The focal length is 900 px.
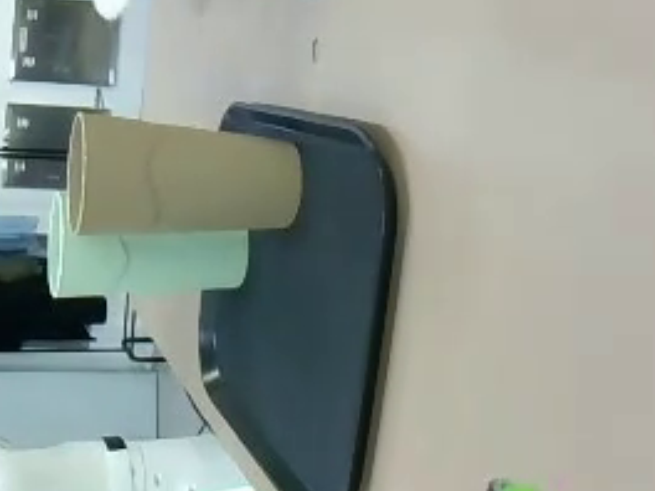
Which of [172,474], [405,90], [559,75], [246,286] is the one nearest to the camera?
[559,75]

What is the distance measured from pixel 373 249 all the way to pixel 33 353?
417.9cm

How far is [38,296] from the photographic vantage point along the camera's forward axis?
166.43 inches

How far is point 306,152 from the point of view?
2.044 feet

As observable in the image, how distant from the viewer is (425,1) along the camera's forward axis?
485mm

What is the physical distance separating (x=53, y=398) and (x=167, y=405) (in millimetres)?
598

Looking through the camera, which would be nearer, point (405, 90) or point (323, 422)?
point (405, 90)

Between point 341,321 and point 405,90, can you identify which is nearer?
point 405,90

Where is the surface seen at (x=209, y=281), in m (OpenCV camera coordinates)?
(-0.095, 0.029, 0.725)

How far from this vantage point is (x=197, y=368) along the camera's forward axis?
0.879 meters

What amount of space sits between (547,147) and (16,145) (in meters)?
4.100

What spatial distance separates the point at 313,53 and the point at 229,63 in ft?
0.642

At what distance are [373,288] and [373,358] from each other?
41mm

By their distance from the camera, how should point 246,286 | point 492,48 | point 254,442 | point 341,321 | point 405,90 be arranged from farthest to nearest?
point 246,286, point 254,442, point 341,321, point 405,90, point 492,48

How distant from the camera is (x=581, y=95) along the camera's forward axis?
0.363 metres

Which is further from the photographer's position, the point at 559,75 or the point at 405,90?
the point at 405,90

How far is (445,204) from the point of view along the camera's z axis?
462mm

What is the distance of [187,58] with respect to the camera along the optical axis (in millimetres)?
953

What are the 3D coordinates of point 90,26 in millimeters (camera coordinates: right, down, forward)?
(-1132, -1073, 4168)

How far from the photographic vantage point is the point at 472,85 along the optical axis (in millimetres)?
439

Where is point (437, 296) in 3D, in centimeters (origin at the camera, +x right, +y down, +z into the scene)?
(5.8, 2.6, 46.5)

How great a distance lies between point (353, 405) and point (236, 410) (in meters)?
0.226

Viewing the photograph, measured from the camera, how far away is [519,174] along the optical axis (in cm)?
40.1
